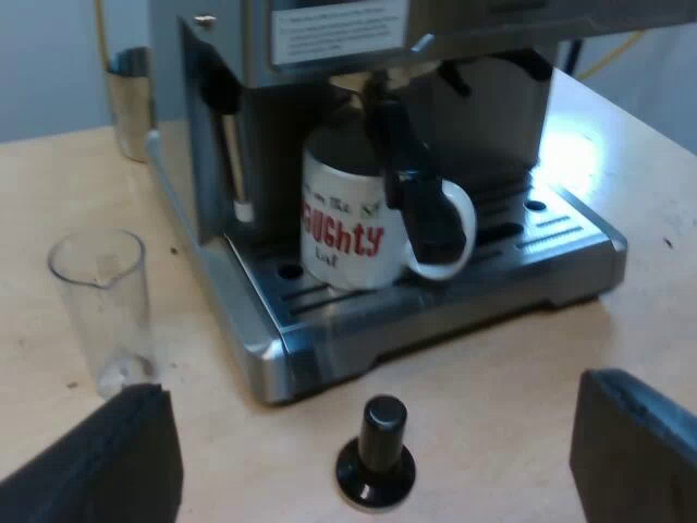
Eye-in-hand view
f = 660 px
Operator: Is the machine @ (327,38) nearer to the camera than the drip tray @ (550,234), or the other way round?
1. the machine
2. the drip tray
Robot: 1
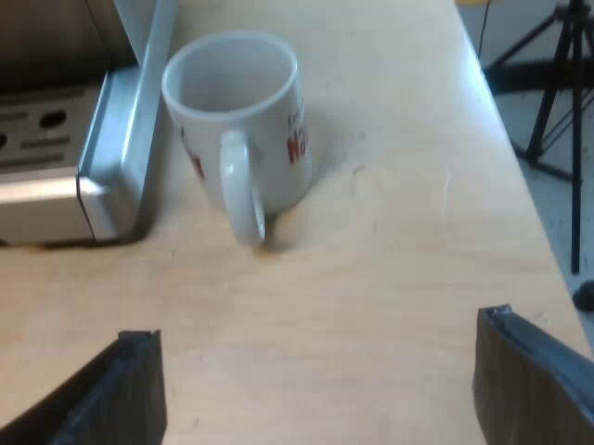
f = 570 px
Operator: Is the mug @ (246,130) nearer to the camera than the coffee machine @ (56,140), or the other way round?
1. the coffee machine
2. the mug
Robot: 2
